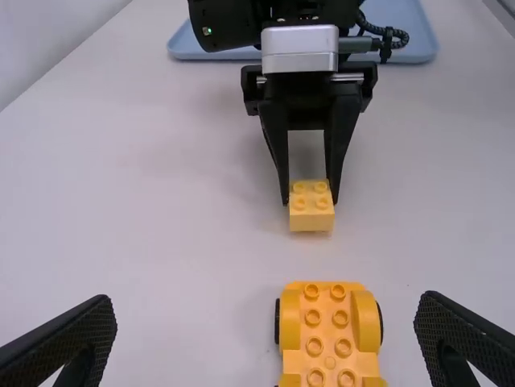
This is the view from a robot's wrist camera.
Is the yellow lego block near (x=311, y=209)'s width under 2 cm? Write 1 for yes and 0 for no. 0
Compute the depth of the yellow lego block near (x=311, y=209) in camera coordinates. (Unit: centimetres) 23.0 cm
